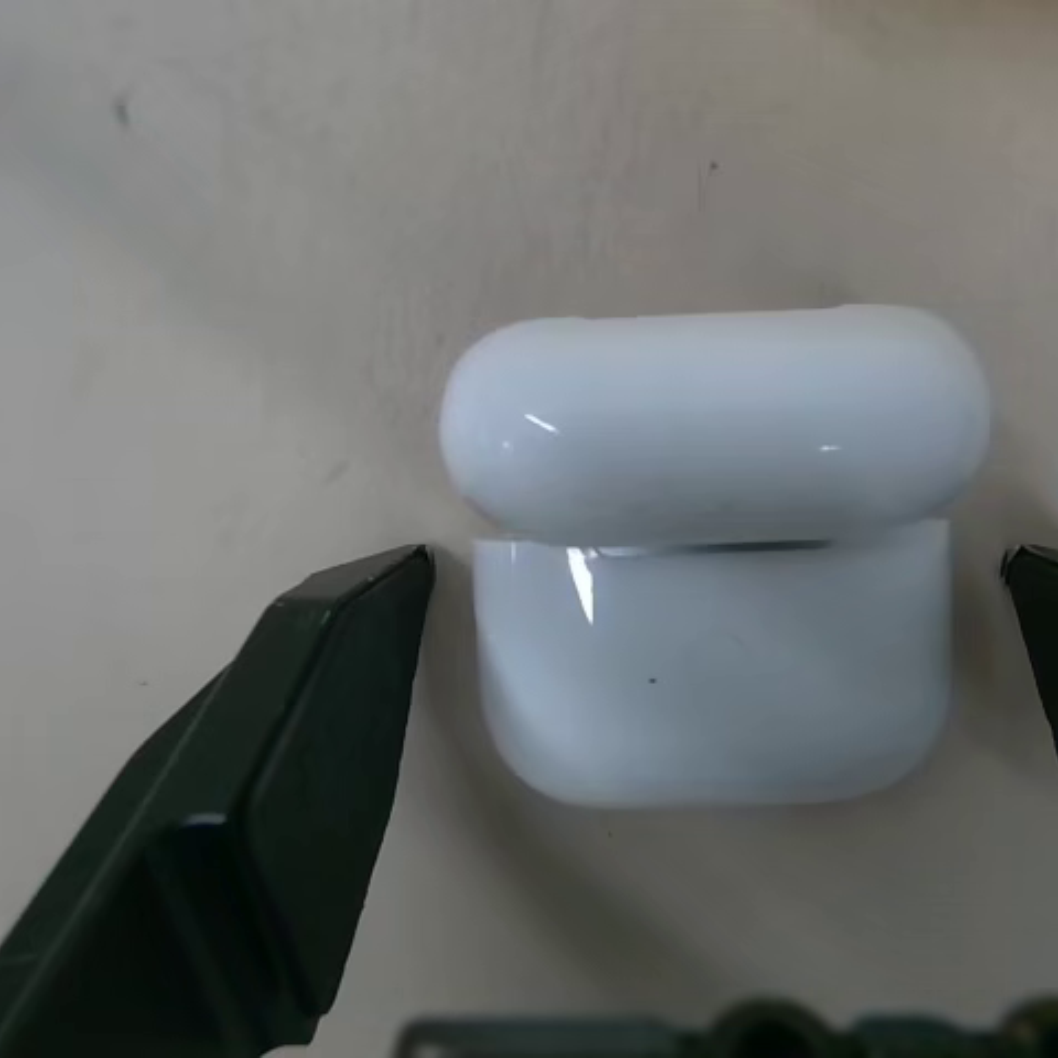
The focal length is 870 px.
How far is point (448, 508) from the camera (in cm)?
10.4
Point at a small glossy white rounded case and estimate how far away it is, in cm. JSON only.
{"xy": [713, 607], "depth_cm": 8.3}
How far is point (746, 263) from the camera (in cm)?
10.3
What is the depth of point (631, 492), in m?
0.073
